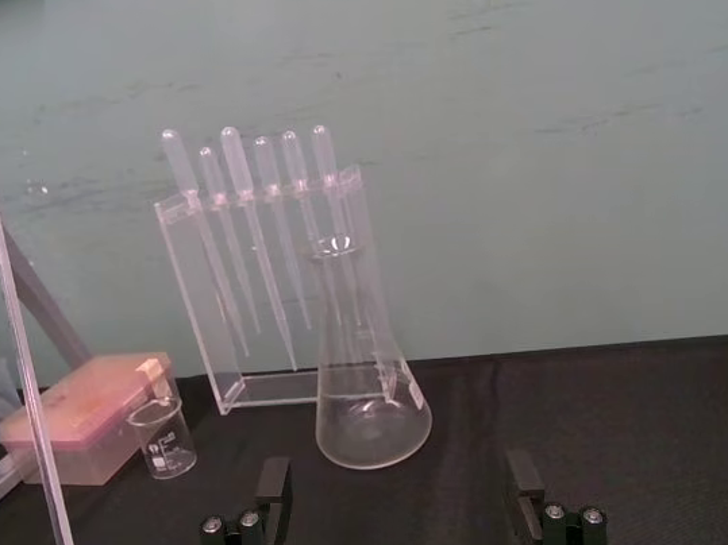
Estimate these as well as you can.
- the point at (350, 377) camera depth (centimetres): 36.3
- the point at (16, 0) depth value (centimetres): 72.3
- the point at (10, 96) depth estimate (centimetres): 77.6
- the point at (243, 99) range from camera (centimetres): 70.8
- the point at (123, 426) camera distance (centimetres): 42.4
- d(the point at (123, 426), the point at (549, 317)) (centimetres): 53.5
